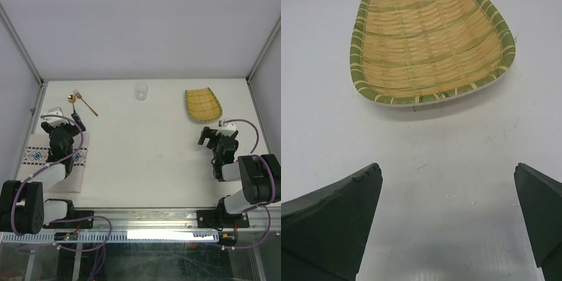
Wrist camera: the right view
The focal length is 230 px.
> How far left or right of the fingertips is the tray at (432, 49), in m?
0.020 m to the left.
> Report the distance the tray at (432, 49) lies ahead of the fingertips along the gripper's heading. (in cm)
Around 17.3 cm.
